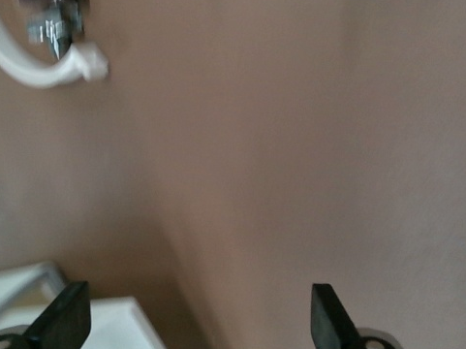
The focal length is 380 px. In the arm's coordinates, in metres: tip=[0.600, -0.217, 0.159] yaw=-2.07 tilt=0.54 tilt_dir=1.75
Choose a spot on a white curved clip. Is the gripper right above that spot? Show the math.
White curved clip: at (83, 60)
Going straight down, the gripper lands at: (296, 163)
Gap right in the picture ≈ -0.188 m
Gap up in the picture ≈ 0.074 m
Picture right, in the arm's axes = (cos(yaw), sin(yaw)) = (cos(-2.07), sin(-2.07)) = (-0.479, -0.878)
Picture up, in the arm's axes = (-sin(yaw), cos(yaw)) = (0.878, -0.479)
Move = gap right * picture right + gap up * picture up = -0.188 * (-0.479, -0.878) + 0.074 * (0.878, -0.479) = (0.155, 0.130) m
Target = tip + move = (0.600, -0.217) + (0.155, 0.130) = (0.755, -0.087) m
Distance to move = sqrt(0.155^2 + 0.130^2) = 0.202 m
Lined up (within 0.02 m)? 0.202 >= 0.02, so no
